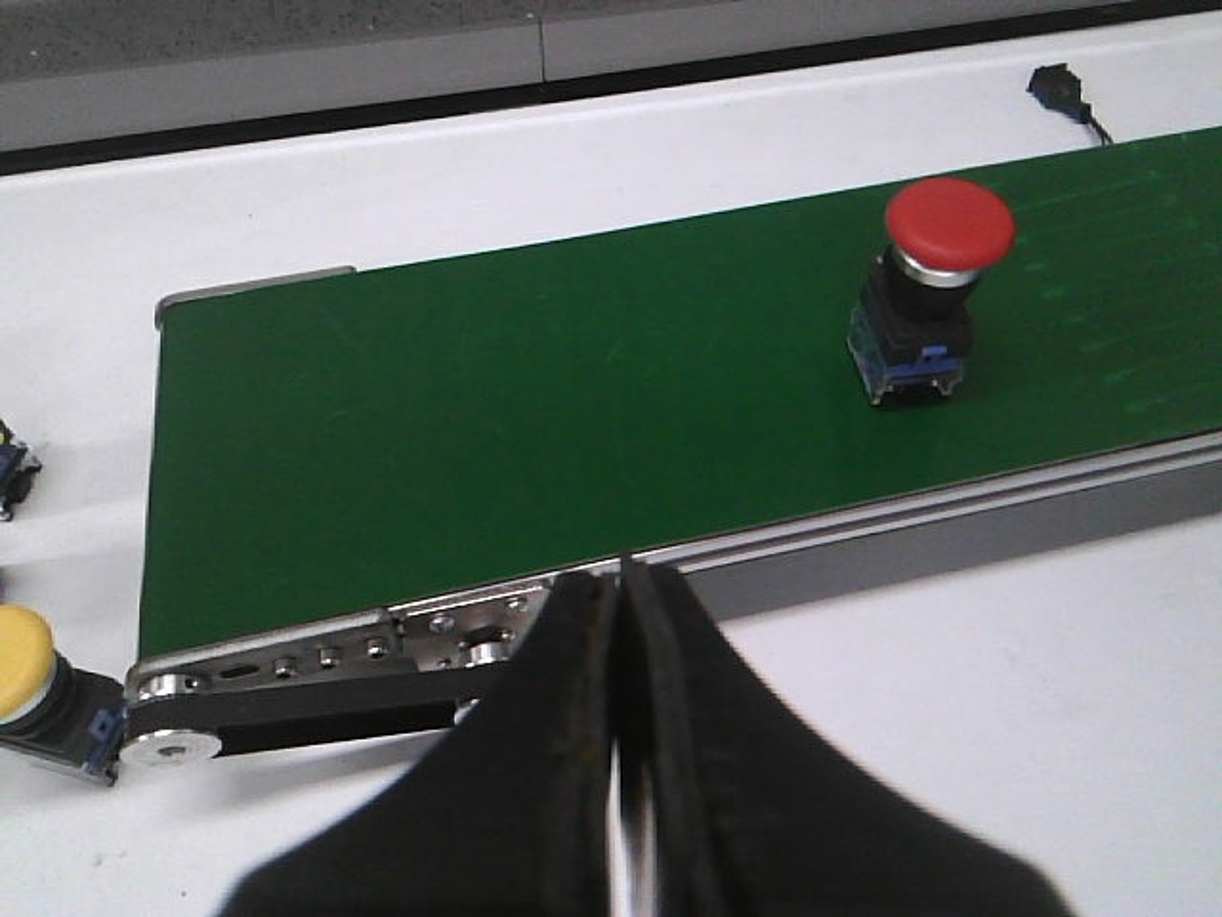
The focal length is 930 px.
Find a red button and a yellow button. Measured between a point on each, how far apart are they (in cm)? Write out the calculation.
Red button: at (951, 224), depth ~ 28.1 cm
Yellow button: at (27, 650), depth ~ 28.4 cm
Difference in the image plane ~ 30.5 cm
Depth difference = 28.4 - 28.1 = 0.3 cm
Total distance = sqrt(difference in the image plane**2 + depth difference**2) = sqrt(30.5**2 + 0.3**2) = 30.5 cm
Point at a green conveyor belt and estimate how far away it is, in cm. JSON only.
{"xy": [434, 428], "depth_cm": 33.8}
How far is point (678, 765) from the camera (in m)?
0.073
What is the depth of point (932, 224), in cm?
28.1
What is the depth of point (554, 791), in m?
0.068
